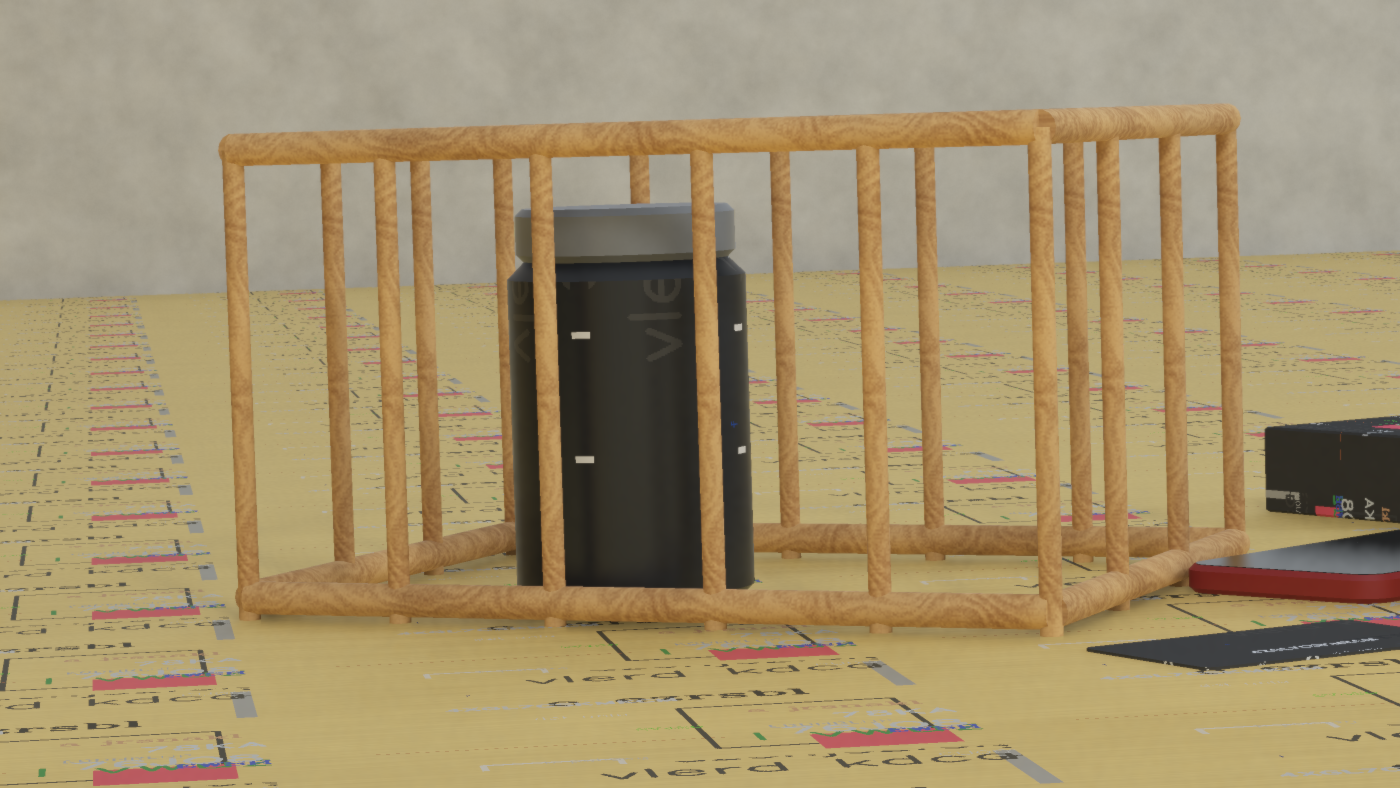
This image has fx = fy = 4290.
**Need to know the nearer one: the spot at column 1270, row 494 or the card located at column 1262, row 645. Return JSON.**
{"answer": "card located at column 1262, row 645"}

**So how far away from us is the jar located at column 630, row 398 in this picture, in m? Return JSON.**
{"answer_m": 1.194}

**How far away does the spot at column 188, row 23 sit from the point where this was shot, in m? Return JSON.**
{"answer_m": 3.699}

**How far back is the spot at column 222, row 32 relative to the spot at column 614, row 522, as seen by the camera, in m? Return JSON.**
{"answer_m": 2.508}

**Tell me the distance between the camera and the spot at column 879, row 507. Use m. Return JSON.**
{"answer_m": 1.146}

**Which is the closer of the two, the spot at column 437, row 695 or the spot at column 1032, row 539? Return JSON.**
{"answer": "spot at column 437, row 695"}

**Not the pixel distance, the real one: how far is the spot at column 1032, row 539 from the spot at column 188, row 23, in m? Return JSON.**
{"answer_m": 2.472}

